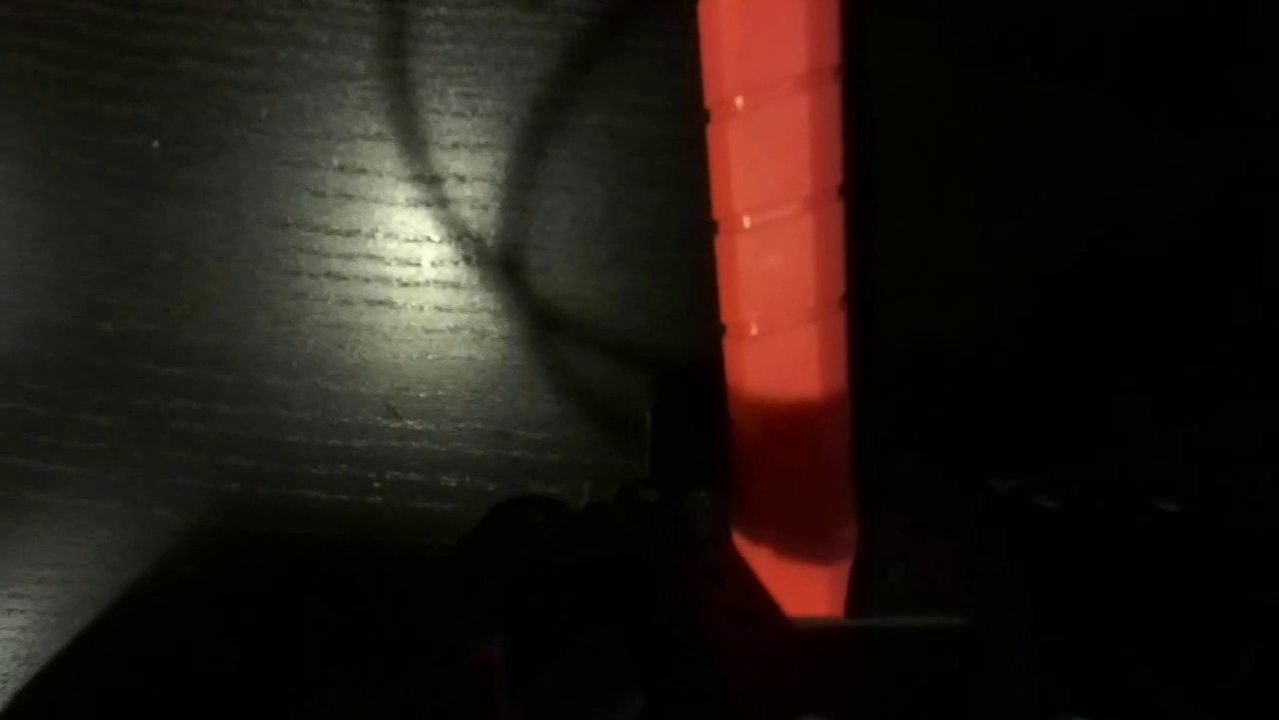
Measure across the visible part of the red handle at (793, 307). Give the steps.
Real span: about 2.3 cm
Opposite edges: (718, 310), (845, 306)
Apparent span = sqrt((845 - 718)^2 + (310 - 306)^2) = 127 px
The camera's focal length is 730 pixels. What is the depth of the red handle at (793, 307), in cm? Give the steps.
Depth = focal length * real span / apparent span = 730 * 2.3 / 127 = 13.2 cm
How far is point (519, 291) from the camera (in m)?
0.166
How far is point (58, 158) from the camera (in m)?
0.169
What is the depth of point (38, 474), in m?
0.198
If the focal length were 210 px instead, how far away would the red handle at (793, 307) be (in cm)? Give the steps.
Depth = focal length * real span / apparent span = 210 * 2.3 / 127 = 3.8 cm
